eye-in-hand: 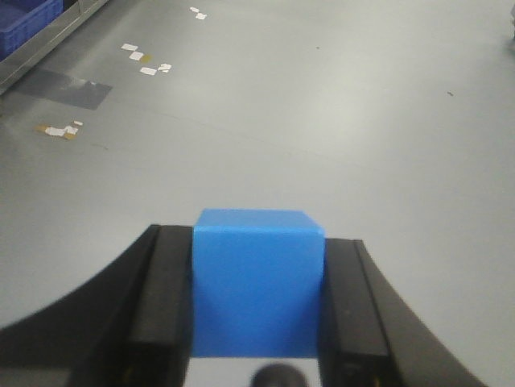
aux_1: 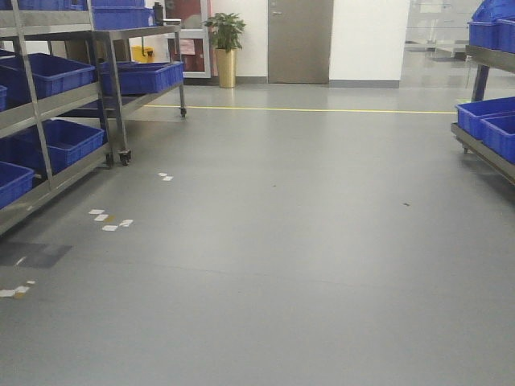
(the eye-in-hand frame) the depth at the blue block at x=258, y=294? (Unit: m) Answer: 0.11 m
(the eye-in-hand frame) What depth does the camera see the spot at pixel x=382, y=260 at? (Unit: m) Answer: 1.21 m
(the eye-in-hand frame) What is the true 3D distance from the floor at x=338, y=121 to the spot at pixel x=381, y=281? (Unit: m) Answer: 1.63 m
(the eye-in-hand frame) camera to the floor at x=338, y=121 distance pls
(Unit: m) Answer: 1.67 m
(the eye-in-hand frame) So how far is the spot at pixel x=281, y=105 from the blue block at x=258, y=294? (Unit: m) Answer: 1.63 m
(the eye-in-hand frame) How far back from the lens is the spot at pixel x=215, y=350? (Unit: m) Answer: 0.11 m
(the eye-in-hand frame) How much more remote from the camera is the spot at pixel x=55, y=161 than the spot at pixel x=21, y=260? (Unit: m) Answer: 0.28 m
